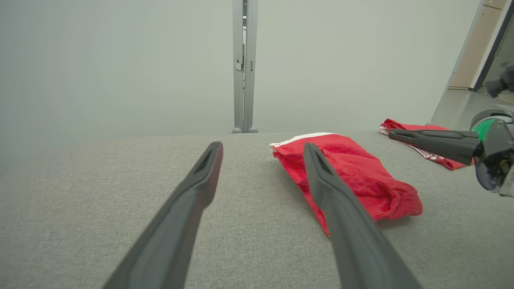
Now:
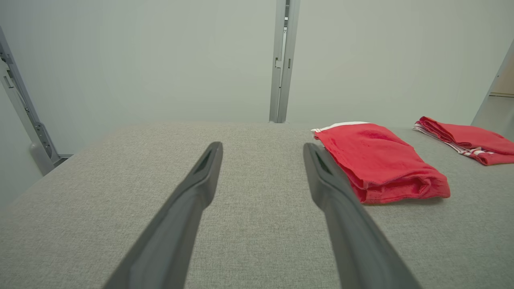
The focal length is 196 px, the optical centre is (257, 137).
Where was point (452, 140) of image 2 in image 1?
[416, 143]
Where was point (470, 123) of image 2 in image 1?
[430, 120]
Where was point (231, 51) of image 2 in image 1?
[185, 53]
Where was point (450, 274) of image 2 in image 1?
out of view
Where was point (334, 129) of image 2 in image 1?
[294, 143]
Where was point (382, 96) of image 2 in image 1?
[347, 97]
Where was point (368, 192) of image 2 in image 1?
hidden
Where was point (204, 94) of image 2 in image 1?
[159, 101]
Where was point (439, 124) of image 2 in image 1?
[403, 126]
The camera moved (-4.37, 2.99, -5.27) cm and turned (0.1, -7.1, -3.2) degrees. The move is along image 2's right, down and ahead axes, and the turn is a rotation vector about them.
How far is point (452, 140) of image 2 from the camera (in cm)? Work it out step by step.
Match in image 1: (416, 143)
Lens distortion: too large to triangulate
Estimated depth ~ 44.5 cm
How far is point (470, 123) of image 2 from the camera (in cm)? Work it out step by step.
Match in image 1: (430, 120)
Lens distortion: too large to triangulate
Estimated depth ~ 91.6 cm
